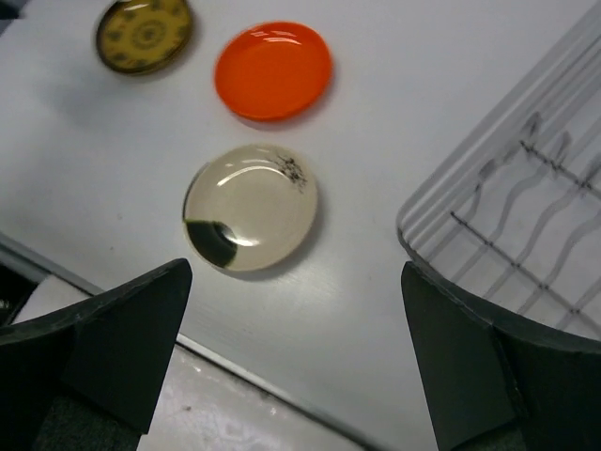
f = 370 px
end effector approach distance the cream sprigged plate at pixel (x=251, y=201) = 20.9 cm
lateral correction for the dish rack at pixel (x=503, y=221) = right
lateral correction for the cream sprigged plate at pixel (x=251, y=201) = left
